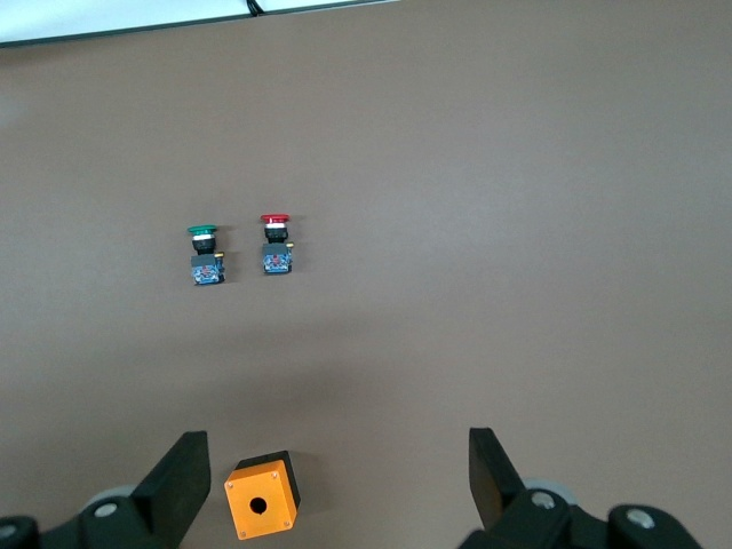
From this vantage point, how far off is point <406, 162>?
Approximately 60 cm.

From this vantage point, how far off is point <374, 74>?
Approximately 60 cm.

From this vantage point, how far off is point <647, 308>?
Approximately 60 cm.

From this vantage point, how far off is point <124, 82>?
Approximately 61 cm.

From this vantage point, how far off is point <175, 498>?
Approximately 12 cm.

